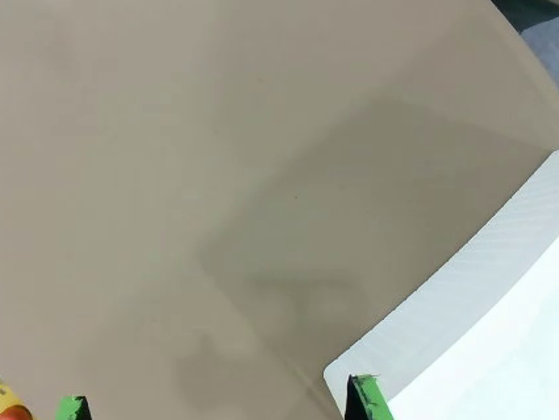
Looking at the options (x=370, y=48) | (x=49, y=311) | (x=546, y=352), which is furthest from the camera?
(x=370, y=48)

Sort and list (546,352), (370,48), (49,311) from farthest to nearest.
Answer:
(370,48) → (49,311) → (546,352)

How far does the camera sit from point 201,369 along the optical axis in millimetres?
378

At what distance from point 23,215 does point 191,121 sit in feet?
0.54

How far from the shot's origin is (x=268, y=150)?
1.286 feet

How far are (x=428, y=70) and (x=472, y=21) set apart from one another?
81mm

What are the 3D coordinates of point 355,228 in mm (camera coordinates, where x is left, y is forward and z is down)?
(-65, 398, 15)

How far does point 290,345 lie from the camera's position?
388 millimetres

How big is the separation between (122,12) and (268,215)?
22.1 cm

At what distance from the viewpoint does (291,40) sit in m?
0.40

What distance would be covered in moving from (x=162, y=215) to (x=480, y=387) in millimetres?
271

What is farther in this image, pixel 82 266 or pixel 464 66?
pixel 464 66

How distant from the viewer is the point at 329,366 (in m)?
0.39

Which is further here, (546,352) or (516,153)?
(516,153)

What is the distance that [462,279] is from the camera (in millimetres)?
342

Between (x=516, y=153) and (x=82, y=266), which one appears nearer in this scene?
(x=82, y=266)

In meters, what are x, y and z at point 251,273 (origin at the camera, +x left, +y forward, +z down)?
(0.022, 0.386, 0.052)

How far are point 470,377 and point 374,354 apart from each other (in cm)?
9.4

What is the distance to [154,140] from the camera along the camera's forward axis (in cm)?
38.1

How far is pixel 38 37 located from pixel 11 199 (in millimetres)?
149

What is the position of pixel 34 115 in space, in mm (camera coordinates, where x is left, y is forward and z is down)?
(209, 368, -85)

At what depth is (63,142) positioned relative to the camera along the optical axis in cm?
37.1

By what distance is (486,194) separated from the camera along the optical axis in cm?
41.6
